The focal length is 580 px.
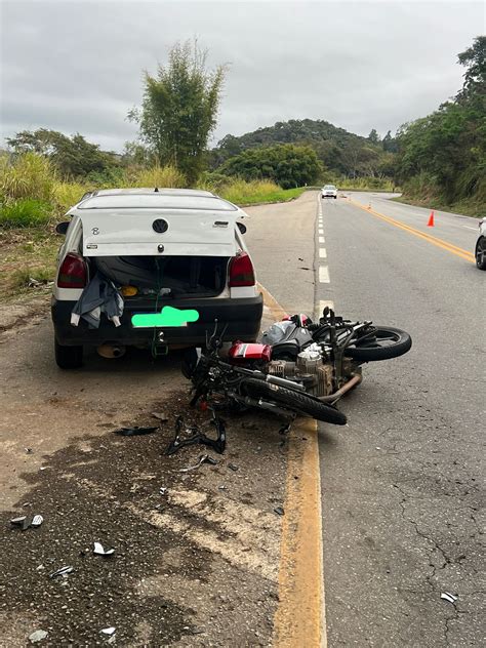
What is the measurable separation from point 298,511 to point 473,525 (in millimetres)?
881

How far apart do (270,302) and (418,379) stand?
3211 millimetres

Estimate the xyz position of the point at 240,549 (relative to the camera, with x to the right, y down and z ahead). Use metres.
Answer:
(-0.01, 1.05, 2.70)

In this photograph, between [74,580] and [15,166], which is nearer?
[74,580]

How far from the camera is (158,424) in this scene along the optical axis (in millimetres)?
4008

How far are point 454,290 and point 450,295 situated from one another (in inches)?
18.8

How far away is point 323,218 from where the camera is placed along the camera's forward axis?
25.4m

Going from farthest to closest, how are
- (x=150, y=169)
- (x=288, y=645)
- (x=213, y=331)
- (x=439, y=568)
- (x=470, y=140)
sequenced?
(x=470, y=140)
(x=150, y=169)
(x=213, y=331)
(x=439, y=568)
(x=288, y=645)

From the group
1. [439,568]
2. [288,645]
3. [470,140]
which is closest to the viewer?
[288,645]

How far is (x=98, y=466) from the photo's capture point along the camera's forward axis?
3.42 m

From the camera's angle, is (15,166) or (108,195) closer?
(108,195)

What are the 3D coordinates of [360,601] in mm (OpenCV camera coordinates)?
(486, 1149, 2396)

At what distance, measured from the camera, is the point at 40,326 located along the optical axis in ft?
21.3

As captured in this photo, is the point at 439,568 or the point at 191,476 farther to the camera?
the point at 191,476

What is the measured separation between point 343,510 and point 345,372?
5.34 feet

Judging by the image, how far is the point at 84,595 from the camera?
2.37m

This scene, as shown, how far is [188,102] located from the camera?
25562 mm

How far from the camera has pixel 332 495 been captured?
3.19 meters

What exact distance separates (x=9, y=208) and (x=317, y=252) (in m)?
7.11

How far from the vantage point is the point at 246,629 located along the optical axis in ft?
7.27

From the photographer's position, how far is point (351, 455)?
3.67 metres

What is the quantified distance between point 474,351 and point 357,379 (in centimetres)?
199

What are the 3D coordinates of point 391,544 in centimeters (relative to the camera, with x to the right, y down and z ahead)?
(71, 106, 277)
